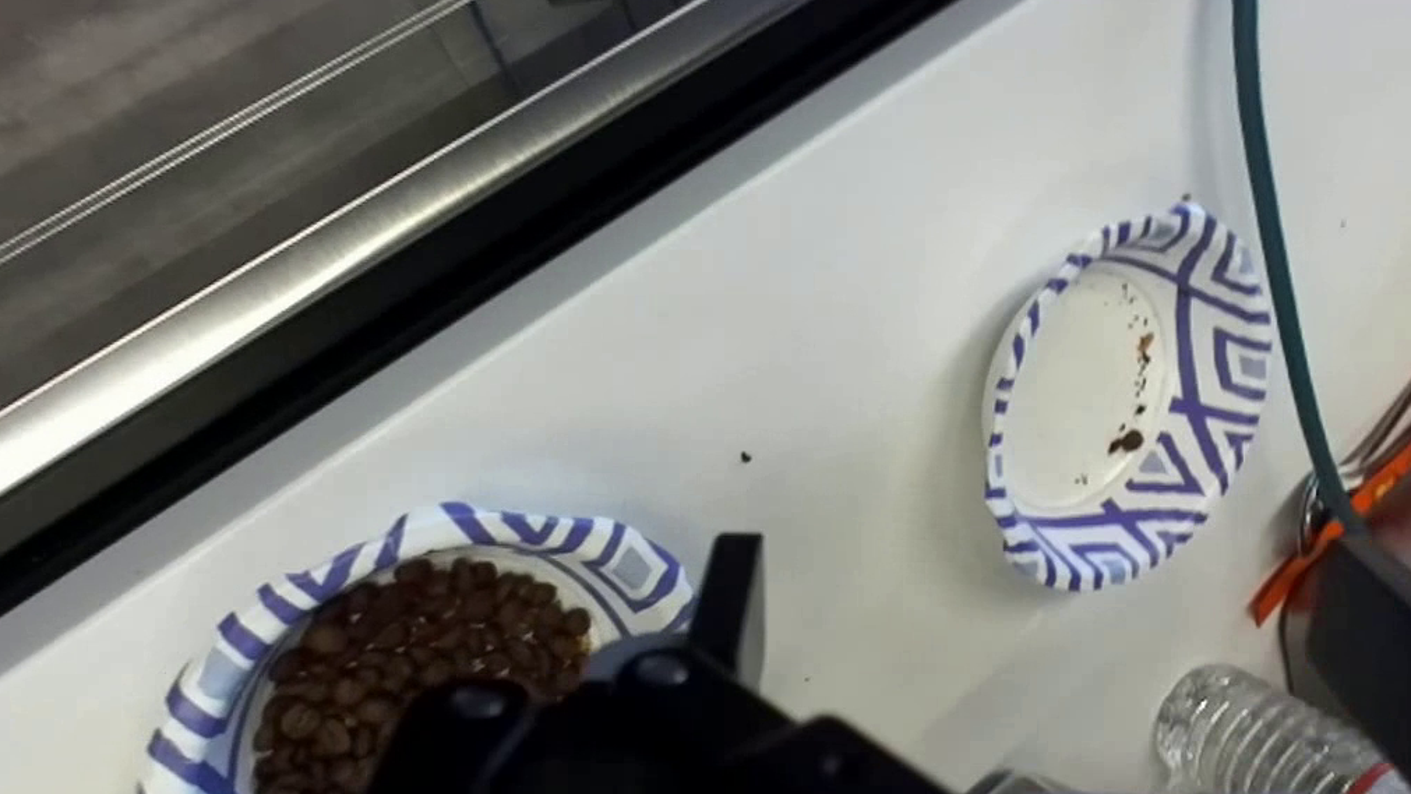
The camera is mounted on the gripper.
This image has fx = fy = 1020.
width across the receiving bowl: 14.5 centimetres
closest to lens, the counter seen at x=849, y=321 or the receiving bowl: The counter
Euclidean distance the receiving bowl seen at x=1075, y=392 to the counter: 11.0 centimetres
